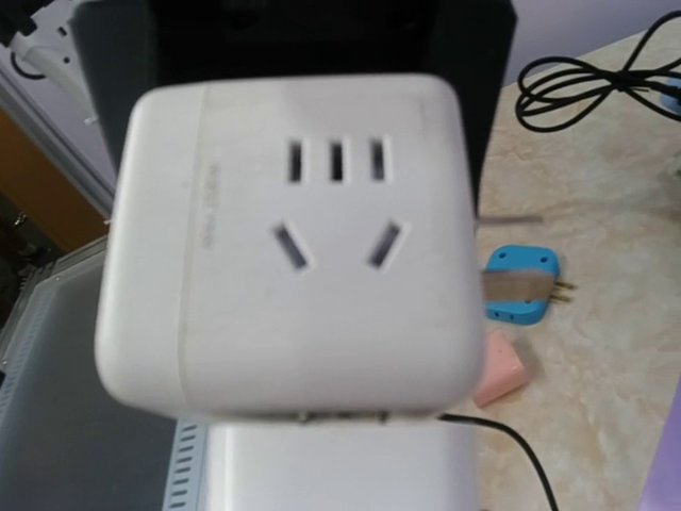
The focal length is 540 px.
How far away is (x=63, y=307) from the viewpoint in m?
0.78

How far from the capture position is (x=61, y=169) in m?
0.73

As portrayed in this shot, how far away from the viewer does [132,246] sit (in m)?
0.08

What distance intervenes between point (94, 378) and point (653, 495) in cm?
59.1

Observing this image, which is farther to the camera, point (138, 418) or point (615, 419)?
point (138, 418)

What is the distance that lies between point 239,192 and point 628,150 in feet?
1.59

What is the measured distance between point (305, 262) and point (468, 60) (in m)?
0.07

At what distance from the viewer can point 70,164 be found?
0.72 m

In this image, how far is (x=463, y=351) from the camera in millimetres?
71

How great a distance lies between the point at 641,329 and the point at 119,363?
0.37m

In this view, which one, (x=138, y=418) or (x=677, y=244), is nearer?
(x=677, y=244)

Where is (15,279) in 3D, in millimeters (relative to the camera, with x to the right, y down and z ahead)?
(-1934, 143, 2997)

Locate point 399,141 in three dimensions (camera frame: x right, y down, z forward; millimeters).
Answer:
(10, -18, 85)

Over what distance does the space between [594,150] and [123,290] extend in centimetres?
50.5

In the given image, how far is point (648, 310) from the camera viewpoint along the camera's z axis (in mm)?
356

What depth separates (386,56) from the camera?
0.12 m

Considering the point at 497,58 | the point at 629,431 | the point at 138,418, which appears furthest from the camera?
the point at 138,418

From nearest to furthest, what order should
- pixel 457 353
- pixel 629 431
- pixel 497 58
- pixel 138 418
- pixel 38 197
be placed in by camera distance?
pixel 457 353 < pixel 497 58 < pixel 629 431 < pixel 138 418 < pixel 38 197

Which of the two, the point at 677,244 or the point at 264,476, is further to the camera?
the point at 677,244

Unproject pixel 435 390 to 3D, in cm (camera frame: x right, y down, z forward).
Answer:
(1.4, 1.8, 7.1)

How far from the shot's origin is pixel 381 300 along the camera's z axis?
0.240 feet

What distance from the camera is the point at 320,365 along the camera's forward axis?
71mm

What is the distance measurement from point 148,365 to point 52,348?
0.75 m
